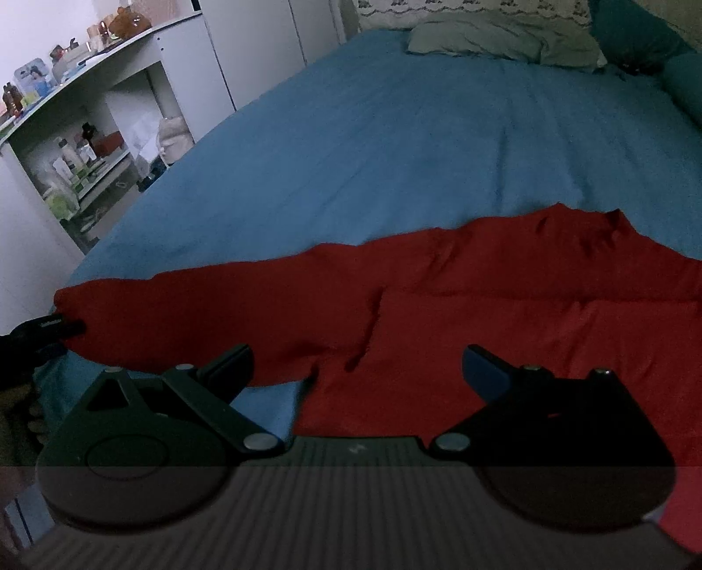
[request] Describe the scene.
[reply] A red long-sleeved garment is spread out on a bed with a blue cover, with pillows at the far end. White furniture with cluttered shelves stands on the left. Dark gripper jaws are visible along the bottom edge.
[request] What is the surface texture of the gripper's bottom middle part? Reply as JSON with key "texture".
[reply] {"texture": "ribbed"}
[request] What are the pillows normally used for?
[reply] Resting the head while sleeping
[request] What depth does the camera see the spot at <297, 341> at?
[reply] About 23.3 centimetres from the camera.
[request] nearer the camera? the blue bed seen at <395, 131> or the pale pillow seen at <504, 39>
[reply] The blue bed, it seems.
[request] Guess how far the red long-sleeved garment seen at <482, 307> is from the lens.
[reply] Estimated at 22.8 centimetres.
